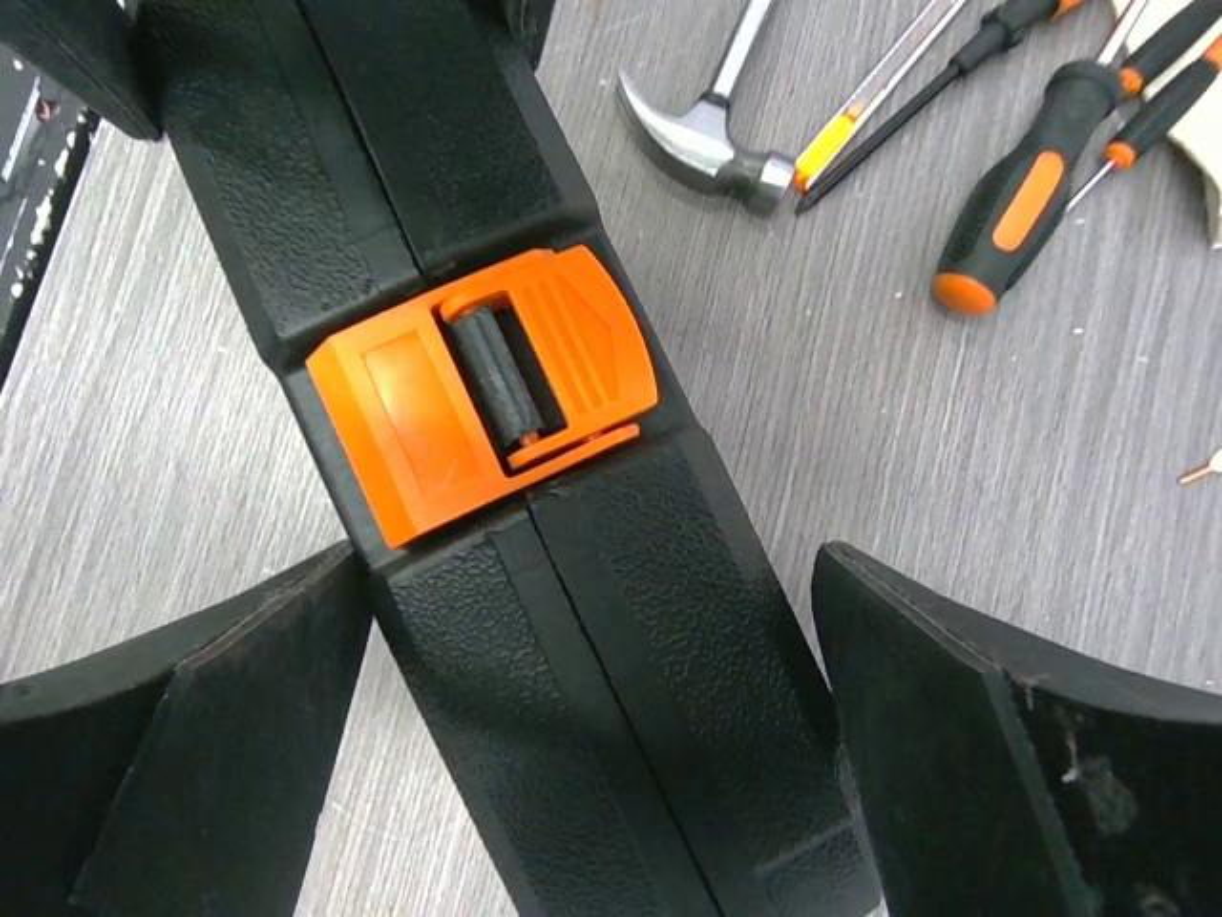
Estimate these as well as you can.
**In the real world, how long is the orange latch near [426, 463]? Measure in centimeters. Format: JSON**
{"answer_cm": 5.4}

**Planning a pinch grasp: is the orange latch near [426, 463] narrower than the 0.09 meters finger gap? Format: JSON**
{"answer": true}

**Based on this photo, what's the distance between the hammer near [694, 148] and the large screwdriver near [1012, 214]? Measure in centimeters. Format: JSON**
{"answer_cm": 11.3}

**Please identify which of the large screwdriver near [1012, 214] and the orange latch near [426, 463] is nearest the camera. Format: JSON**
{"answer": "orange latch"}

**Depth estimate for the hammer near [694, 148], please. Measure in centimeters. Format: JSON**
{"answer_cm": 26.8}

